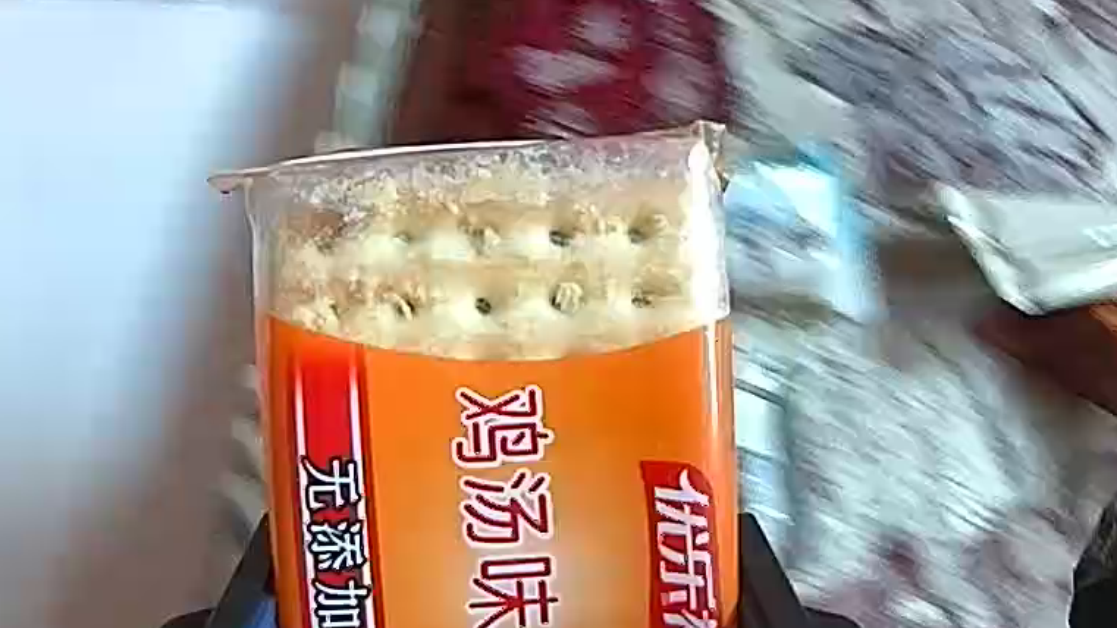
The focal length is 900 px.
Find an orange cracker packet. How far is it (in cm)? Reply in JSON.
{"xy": [493, 333], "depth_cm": 10.2}
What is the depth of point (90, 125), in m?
0.247
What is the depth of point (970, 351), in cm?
23.8
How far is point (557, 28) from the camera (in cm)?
30.8
